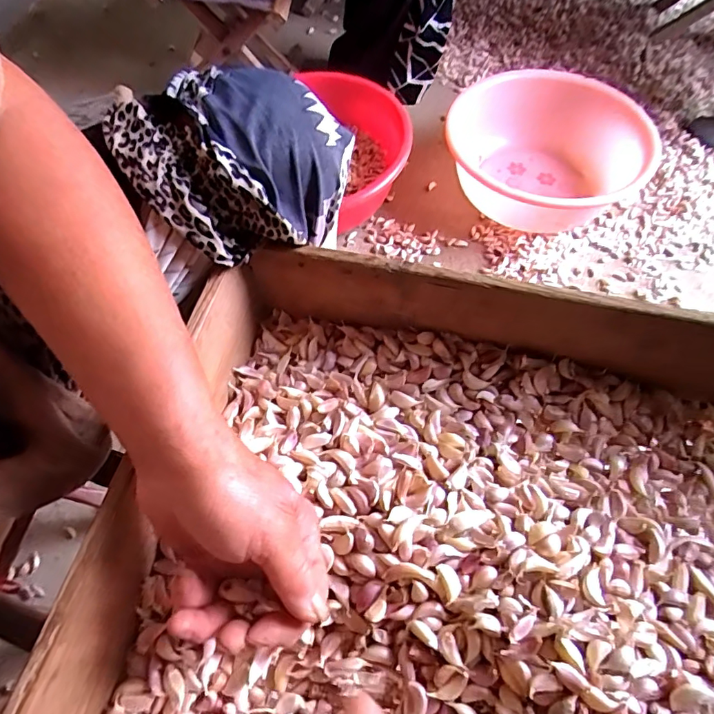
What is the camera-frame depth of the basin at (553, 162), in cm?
92.7
